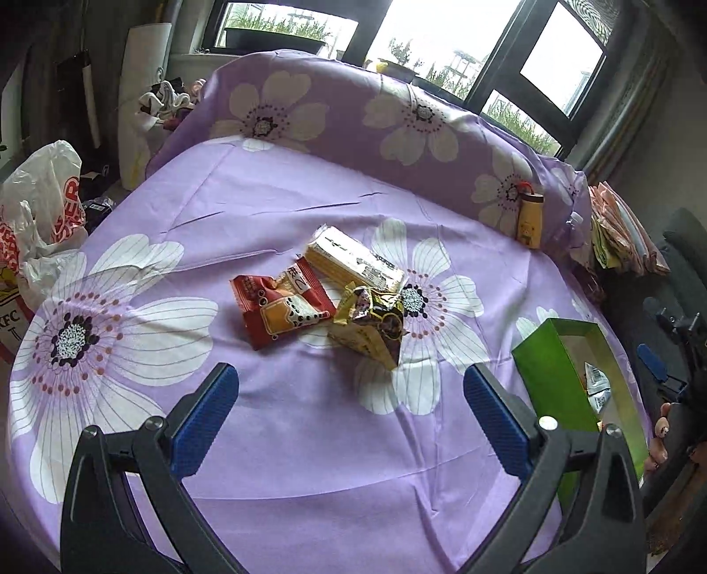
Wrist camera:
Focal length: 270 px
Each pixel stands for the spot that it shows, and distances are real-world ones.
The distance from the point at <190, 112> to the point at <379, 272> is 18 inches.
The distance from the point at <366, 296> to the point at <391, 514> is 7 inches.
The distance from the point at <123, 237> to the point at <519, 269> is 24 inches.
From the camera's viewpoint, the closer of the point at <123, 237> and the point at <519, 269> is the point at <123, 237>.
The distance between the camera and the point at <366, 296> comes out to 8 inches.
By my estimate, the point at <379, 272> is 11 inches from the camera.
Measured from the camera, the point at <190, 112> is 14 inches away.
